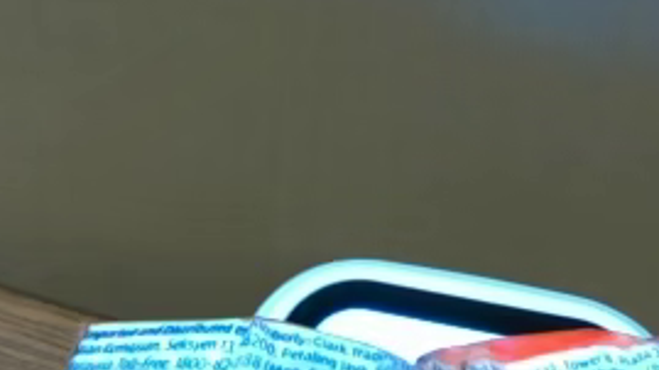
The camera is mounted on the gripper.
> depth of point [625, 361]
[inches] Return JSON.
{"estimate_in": 2.7}
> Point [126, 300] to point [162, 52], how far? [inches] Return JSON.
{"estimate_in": 4.2}
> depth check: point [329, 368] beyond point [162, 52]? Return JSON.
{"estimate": false}
